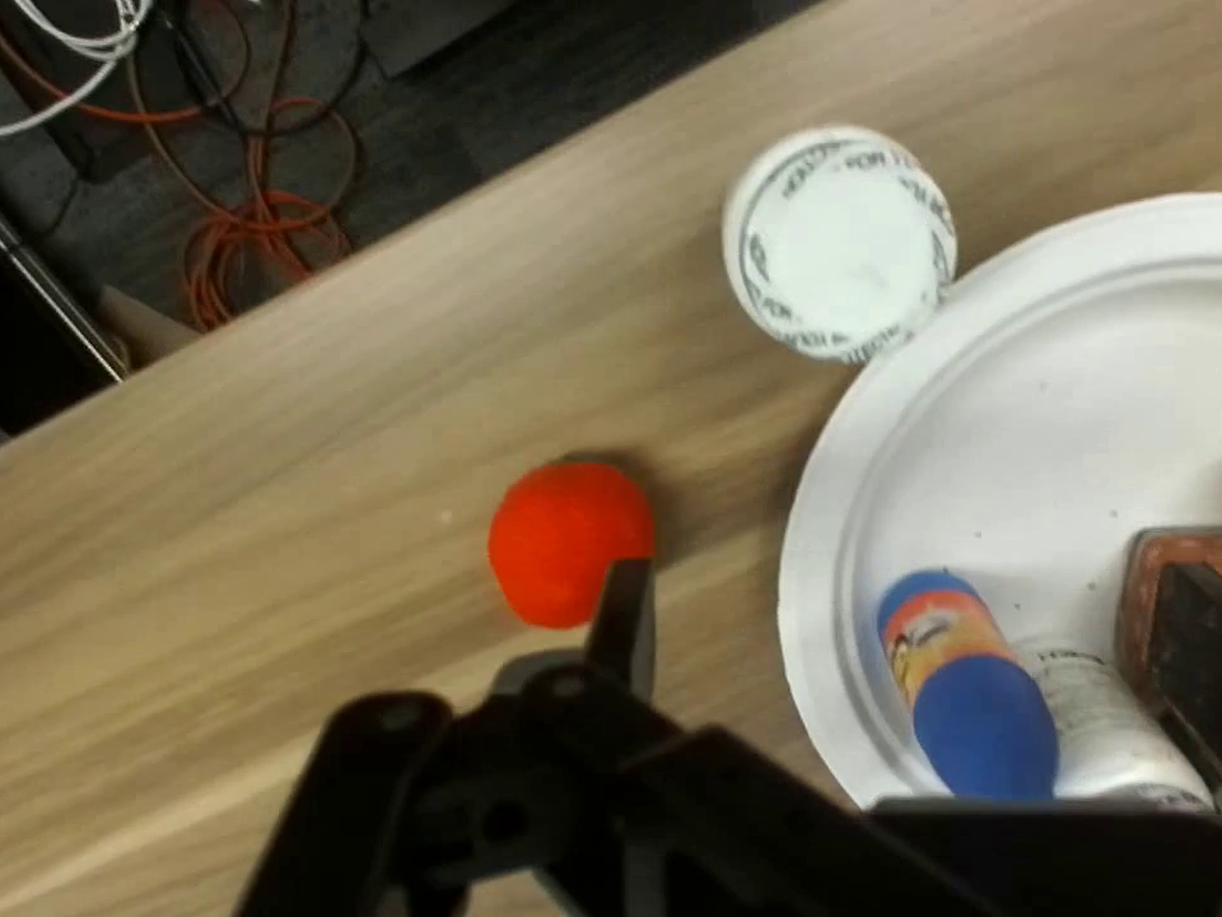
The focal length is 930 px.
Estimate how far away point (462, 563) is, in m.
0.28
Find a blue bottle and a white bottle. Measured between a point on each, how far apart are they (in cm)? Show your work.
Blue bottle: at (984, 727), depth: about 21.7 cm
White bottle: at (1125, 762), depth: about 23.3 cm
Offset across the image: about 4.2 cm
Depth offset = 23.3 - 21.7 = 1.6 cm
Total distance = sqrt(offset across the image^2 + depth offset^2) = sqrt(4.2^2 + 1.6^2) = 4.5 cm
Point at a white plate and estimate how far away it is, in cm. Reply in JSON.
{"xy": [1040, 434], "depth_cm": 27.0}
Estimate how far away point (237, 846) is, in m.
0.31
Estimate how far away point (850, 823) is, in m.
0.09
